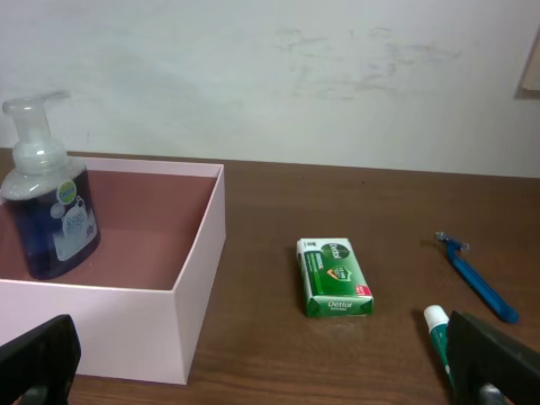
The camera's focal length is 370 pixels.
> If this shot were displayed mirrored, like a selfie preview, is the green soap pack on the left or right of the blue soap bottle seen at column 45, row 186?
Left.
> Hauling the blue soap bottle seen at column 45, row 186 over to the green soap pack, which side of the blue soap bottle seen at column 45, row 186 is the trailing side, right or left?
Left.
